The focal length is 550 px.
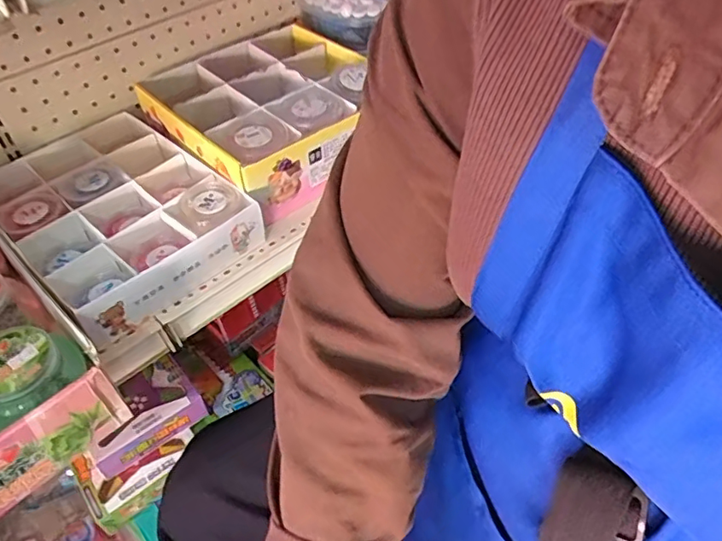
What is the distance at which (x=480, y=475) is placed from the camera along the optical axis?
33.4cm

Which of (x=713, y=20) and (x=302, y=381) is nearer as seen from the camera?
(x=713, y=20)

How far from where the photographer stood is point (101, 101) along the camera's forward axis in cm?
70.9

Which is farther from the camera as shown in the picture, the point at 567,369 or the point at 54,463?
the point at 54,463

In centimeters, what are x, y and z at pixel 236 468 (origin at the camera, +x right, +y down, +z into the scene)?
(-11.4, 18.2, 50.6)

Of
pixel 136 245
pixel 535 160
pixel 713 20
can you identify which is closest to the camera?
pixel 713 20

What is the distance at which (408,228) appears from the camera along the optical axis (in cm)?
25.6

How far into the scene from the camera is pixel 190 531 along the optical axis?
21.17 inches

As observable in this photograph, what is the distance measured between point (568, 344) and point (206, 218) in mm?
428

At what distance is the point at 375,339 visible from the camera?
0.277 metres

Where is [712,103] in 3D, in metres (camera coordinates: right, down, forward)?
(0.085, -0.041, 0.134)

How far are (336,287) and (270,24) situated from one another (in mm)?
637

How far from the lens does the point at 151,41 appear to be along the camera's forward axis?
692mm

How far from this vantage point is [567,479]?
255 millimetres

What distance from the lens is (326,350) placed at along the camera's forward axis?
11.09 inches

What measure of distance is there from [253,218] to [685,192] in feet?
1.558

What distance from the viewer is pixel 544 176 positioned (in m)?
0.192

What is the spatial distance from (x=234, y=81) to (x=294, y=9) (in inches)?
8.13

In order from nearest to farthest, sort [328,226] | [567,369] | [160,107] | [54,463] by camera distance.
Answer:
1. [567,369]
2. [328,226]
3. [54,463]
4. [160,107]

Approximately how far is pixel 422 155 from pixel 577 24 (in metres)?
0.093

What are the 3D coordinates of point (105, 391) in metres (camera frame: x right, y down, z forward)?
(-0.202, 0.096, 0.435)

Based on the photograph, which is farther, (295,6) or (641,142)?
(295,6)

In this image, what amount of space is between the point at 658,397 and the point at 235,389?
692 mm
